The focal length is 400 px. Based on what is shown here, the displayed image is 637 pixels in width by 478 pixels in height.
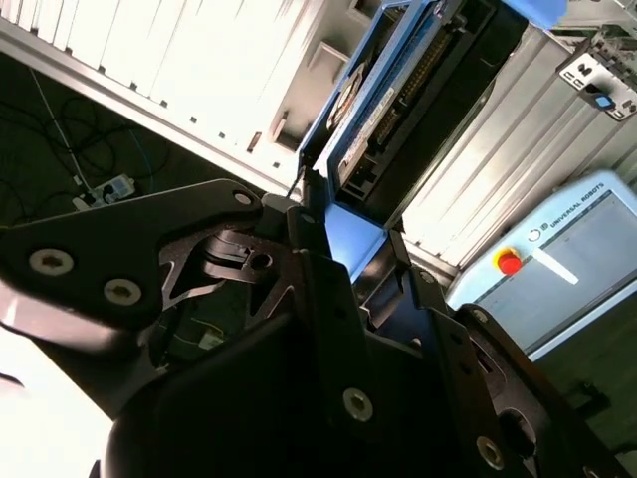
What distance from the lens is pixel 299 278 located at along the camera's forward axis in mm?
91

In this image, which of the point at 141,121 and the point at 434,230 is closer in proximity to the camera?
the point at 141,121

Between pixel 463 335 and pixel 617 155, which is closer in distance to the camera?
pixel 463 335

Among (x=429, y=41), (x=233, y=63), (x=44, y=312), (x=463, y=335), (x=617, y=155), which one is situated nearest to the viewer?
(x=44, y=312)

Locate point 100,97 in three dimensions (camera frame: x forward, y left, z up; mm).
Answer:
(484, 269, 174)

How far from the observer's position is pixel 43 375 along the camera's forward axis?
6.4cm

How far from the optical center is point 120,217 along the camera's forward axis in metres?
0.082

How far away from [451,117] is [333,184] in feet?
0.146

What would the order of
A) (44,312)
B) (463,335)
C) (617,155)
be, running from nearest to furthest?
(44,312), (463,335), (617,155)

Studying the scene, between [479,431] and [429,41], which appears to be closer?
[479,431]

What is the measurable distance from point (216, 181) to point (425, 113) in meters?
0.068

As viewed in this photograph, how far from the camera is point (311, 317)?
79 mm

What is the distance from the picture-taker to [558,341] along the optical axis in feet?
2.079

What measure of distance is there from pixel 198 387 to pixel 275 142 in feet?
1.537

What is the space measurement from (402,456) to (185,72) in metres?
0.503

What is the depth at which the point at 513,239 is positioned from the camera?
54.5cm

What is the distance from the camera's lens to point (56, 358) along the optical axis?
6.2 centimetres

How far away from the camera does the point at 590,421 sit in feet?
6.597

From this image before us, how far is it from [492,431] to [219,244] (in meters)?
0.075

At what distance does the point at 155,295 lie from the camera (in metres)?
0.070

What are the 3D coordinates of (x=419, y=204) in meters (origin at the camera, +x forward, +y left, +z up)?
(0.558, -0.145, 0.046)

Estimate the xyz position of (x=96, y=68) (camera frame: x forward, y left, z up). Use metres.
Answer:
(0.468, 0.265, 0.203)

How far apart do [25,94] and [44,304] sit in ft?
5.140
